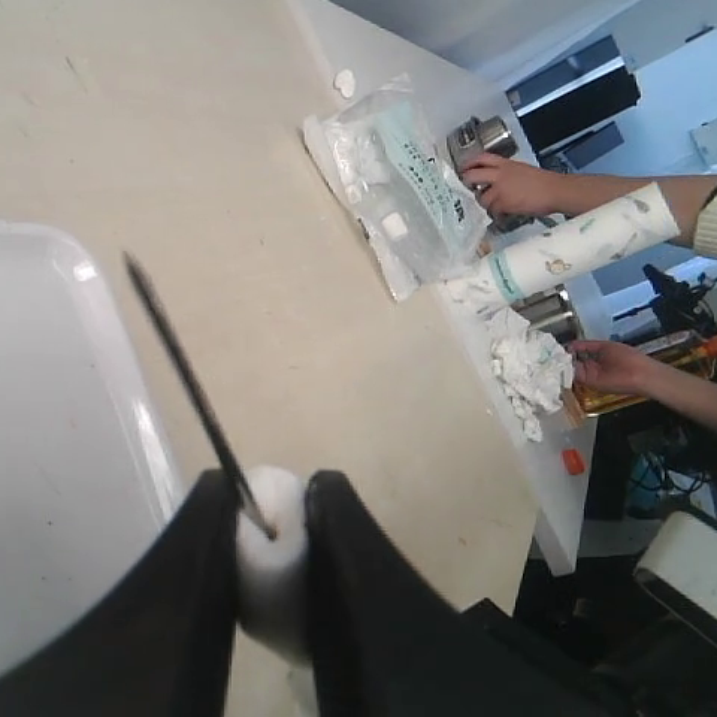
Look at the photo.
### Measuring x from the photo's centre, increasing to the right, is the paper roll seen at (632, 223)'s horizontal error positive or negative?
positive

### To back away from the paper roll, should the gripper move toward the right or left side of the image?
left

